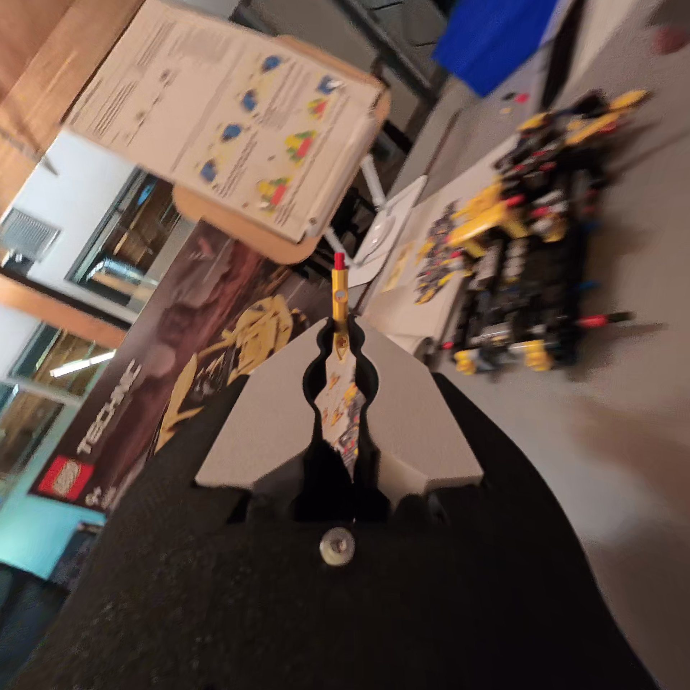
Is it the case that point (248, 242) is closer to the camera than point (152, 516)? (Y/N) Answer: N
what's the real distance point (248, 242) to point (9, 481)
Answer in inches. Answer: Around 189.9 inches
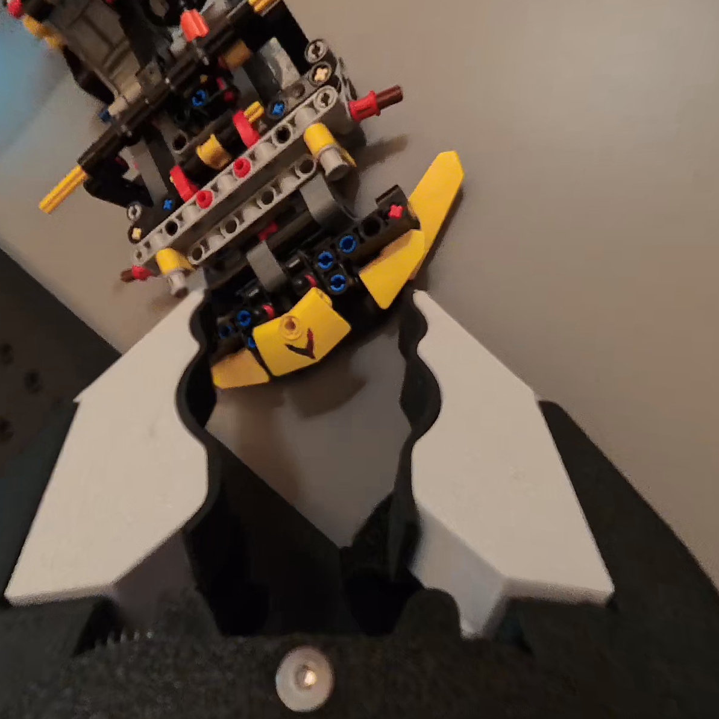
Is it the case that point (534, 564) is closer to the camera than point (571, 384)? (Y/N) Answer: Y
what's the real distance point (555, 131) to point (534, 564)
Answer in inches. Answer: Around 4.9 inches
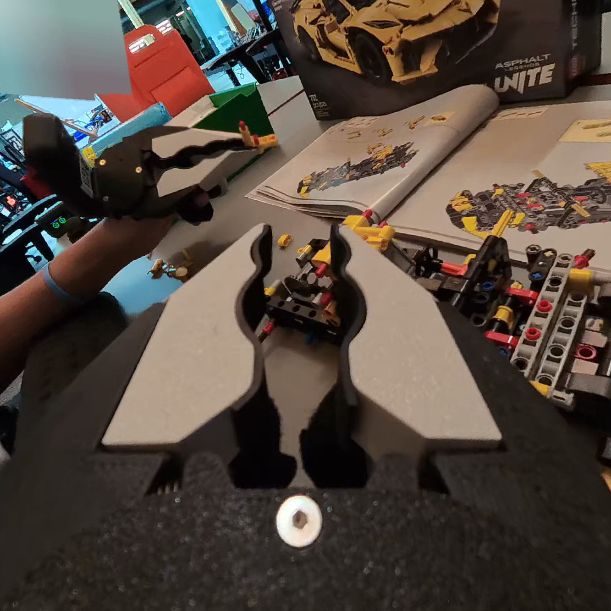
Is it the case that point (587, 322) is closer to the camera than point (412, 361)? (Y/N) Answer: N
what's the real distance point (412, 361) to point (413, 212)
Answer in inches. Answer: Around 9.7 inches
